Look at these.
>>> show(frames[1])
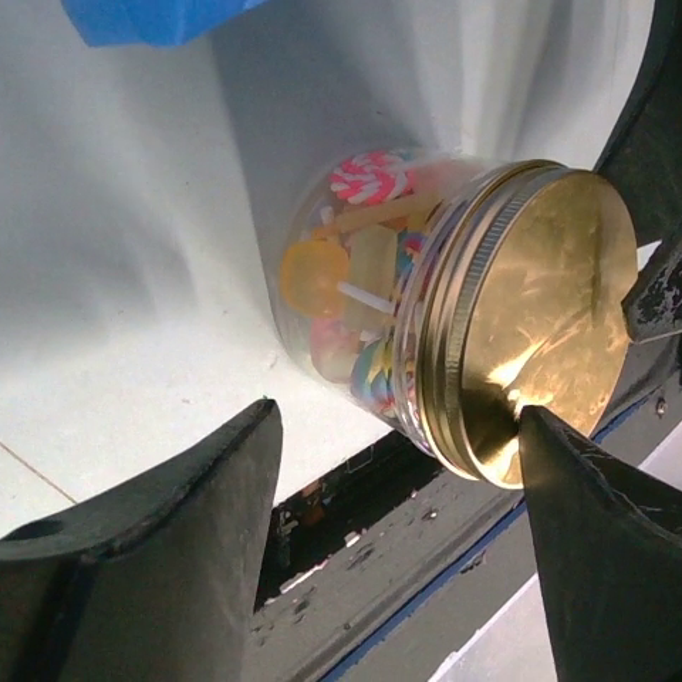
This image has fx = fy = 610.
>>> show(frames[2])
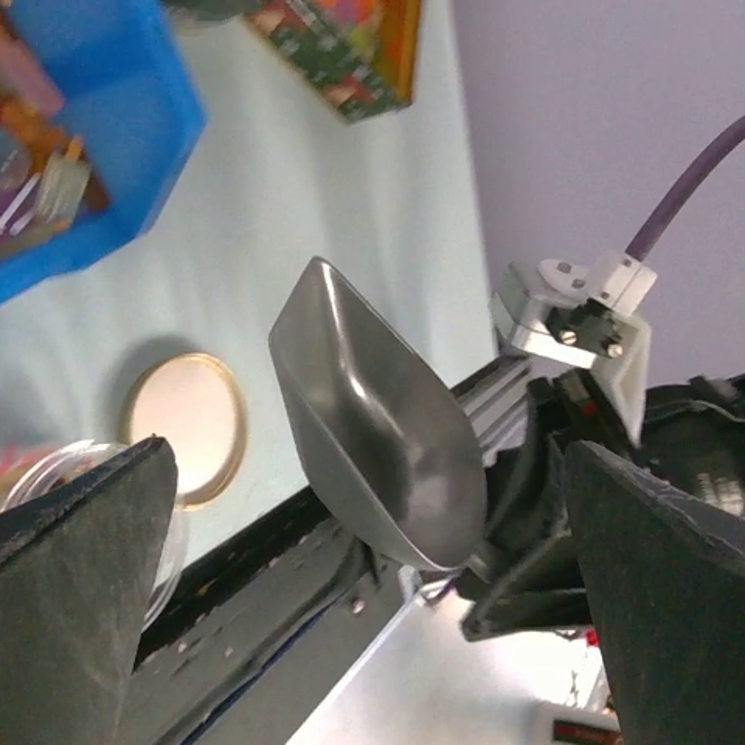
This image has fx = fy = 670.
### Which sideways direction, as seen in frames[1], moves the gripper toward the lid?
right

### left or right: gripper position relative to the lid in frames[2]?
right

